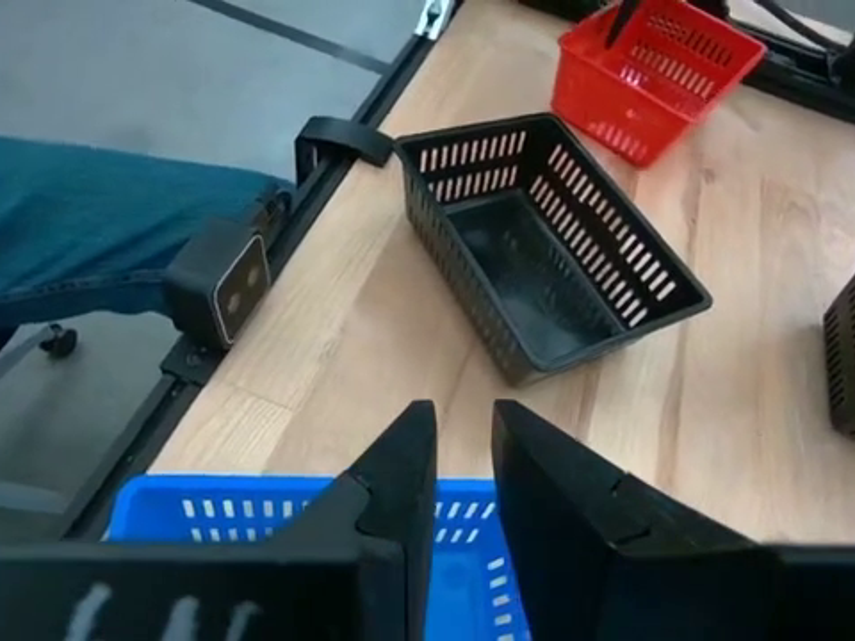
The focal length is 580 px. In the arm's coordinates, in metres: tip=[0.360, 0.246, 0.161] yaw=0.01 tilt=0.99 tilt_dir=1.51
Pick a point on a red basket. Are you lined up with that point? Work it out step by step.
Red basket: at (640, 121)
Going straight down, the gripper lands at: (391, 599)
Gap right in the image ≈ 0.161 m
Gap up in the image ≈ 0.293 m
Image right, in the arm's axes = (cos(yaw), sin(yaw)) = (cos(0.01), sin(0.01)) = (1.000, 0.010)
Image up, in the arm's axes = (-sin(yaw), cos(yaw)) = (-0.010, 1.000)
Move = gap right × image right + gap up × image up = 0.161 × (1.000, 0.010) + 0.293 × (-0.010, 1.000) = (0.158, 0.295) m
Goal = tip + move = (0.360, 0.246) + (0.158, 0.295) = (0.518, 0.541) m
Distance to move = √(0.158² + 0.295²) = 0.335 m
Lined up (within 0.02 m)? 0.335 ≥ 0.02, so no
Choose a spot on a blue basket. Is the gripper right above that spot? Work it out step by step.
Blue basket: at (173, 508)
Going straight down, the gripper lands at: (391, 599)
Gap right in the image ≈ -0.080 m
Gap up in the image ≈ 0.018 m
Image right, in the arm's axes = (cos(yaw), sin(yaw)) = (cos(0.01), sin(0.01)) = (1.000, 0.010)
Image up, in the arm's axes = (-sin(yaw), cos(yaw)) = (-0.010, 1.000)
Move = gap right × image right + gap up × image up = -0.080 × (1.000, 0.010) + 0.018 × (-0.010, 1.000) = (-0.080, 0.017) m
Goal = tip + move = (0.360, 0.246) + (-0.080, 0.017) = (0.280, 0.263) m
Distance to move = √((-0.080)² + 0.017²) = 0.082 m
Lined up (within 0.02 m)? 0.082 ≥ 0.02, so no
